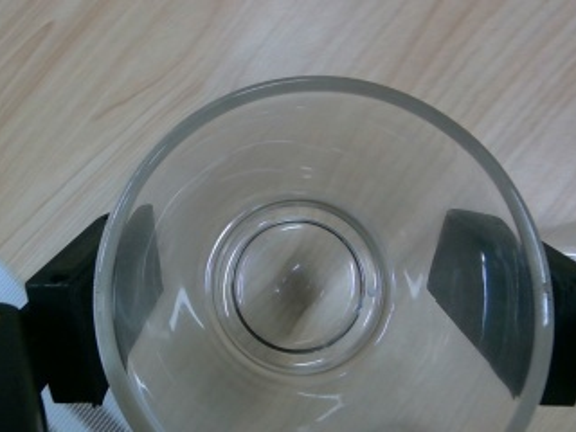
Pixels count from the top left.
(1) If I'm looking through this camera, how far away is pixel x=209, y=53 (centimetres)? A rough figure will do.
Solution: 20cm
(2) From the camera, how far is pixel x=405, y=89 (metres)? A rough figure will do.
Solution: 0.19m
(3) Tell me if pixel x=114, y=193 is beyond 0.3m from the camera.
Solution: no
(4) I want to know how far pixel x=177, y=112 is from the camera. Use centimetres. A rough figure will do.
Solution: 19cm
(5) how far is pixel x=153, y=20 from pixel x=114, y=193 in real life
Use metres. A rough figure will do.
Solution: 0.09m
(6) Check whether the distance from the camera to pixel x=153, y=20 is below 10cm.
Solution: no
